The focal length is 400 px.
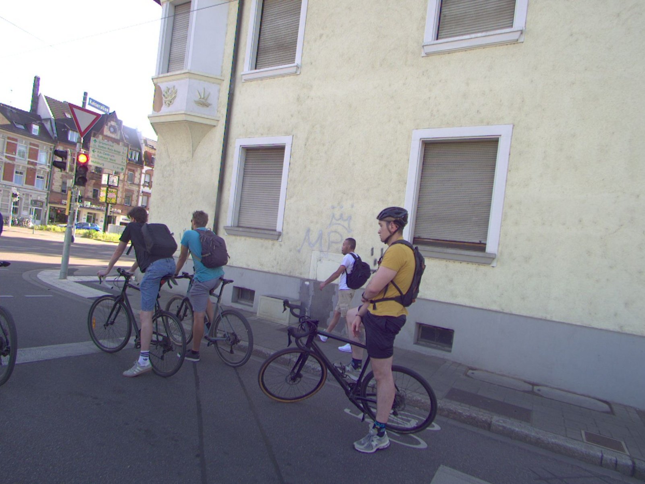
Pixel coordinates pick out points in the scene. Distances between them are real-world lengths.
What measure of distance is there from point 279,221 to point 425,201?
2.92m

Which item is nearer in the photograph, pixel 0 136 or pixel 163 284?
pixel 163 284

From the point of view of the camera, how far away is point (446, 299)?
256 inches

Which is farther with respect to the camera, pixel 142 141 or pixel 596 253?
pixel 142 141

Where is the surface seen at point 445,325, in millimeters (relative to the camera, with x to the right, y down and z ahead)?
(1949, 1282, 6397)

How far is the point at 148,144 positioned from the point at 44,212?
21.6 m

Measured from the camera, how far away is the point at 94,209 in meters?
56.9

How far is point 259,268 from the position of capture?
327 inches

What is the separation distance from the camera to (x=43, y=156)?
52.6m

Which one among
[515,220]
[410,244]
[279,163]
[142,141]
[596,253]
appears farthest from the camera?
[142,141]

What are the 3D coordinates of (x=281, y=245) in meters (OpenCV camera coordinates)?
(-0.85, 0.07, 8.11)

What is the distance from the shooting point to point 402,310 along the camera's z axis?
3.29m

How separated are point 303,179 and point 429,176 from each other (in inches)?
95.6

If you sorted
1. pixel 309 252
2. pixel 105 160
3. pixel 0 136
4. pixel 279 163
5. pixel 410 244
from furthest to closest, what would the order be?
pixel 0 136, pixel 105 160, pixel 279 163, pixel 309 252, pixel 410 244

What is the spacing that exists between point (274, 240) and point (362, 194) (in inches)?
82.3

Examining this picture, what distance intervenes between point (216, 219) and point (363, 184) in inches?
139

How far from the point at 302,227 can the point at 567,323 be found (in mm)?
4620

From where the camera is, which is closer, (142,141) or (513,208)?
(513,208)

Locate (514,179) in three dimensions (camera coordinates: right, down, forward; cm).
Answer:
(289, -90, 618)

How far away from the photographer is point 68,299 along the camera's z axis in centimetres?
777

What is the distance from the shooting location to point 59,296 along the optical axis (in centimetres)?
792

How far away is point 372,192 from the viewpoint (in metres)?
7.23

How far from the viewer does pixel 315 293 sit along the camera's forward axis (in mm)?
7540
